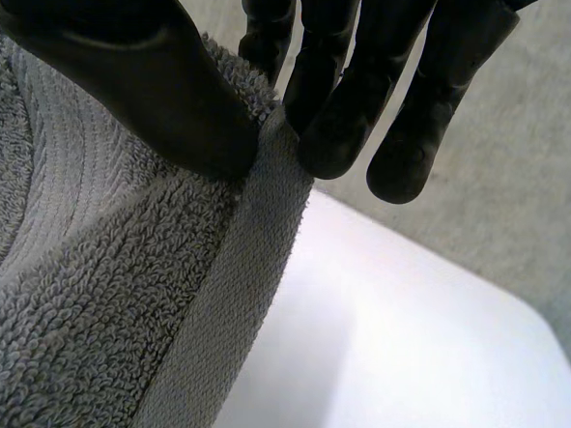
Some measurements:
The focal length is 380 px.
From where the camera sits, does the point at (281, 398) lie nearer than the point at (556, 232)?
yes
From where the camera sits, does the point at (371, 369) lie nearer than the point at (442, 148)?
yes
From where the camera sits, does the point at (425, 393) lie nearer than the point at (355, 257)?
yes
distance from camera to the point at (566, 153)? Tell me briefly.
Approximately 20.5 in.
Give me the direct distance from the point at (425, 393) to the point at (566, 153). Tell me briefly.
approx 16.0 in
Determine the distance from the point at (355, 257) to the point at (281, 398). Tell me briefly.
approx 10.4 in
